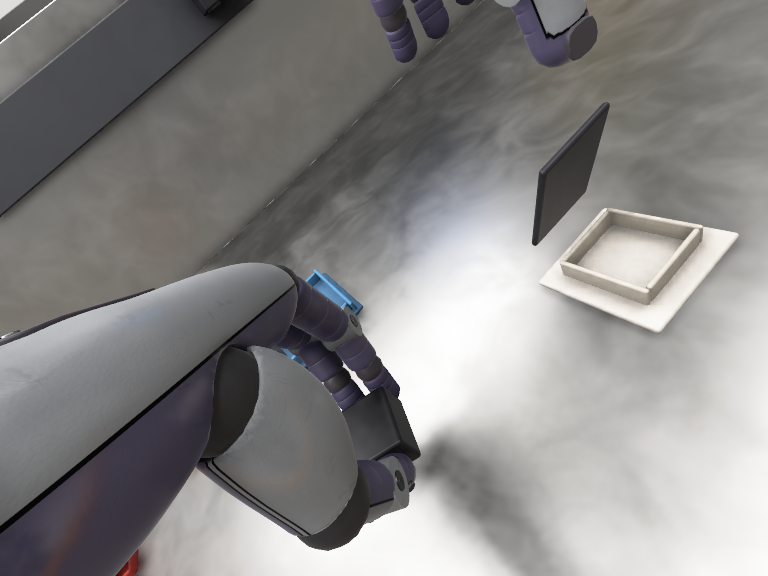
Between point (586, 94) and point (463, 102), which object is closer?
point (586, 94)

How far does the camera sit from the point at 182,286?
0.282ft

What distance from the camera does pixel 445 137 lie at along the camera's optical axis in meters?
0.43

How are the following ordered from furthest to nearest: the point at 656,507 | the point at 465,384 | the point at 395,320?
the point at 395,320 > the point at 465,384 > the point at 656,507

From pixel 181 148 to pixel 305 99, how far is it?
221 mm

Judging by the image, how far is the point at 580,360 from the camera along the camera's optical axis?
0.19 metres

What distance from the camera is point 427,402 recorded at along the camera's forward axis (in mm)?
223

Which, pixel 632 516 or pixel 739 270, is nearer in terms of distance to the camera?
pixel 632 516

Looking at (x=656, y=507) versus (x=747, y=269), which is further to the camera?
(x=747, y=269)

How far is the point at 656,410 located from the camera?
0.16m

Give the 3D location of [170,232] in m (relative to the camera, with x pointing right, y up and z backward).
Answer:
(-0.355, 0.092, -0.575)

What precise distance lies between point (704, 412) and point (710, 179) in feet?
0.49

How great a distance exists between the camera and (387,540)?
0.610 feet

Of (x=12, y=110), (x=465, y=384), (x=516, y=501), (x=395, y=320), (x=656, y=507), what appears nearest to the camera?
(x=656, y=507)

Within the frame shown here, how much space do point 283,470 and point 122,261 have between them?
0.63 metres

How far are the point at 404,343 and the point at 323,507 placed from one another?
0.18m

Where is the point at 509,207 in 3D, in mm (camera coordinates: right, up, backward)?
(106, 68, -293)

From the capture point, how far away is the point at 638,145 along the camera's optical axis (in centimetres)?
26.0

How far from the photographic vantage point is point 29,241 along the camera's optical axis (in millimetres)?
491

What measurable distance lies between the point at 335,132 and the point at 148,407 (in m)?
0.68

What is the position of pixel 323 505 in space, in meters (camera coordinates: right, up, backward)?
(-0.015, -0.055, -0.088)

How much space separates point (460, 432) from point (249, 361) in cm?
15.6

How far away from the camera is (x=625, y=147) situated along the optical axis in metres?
0.27
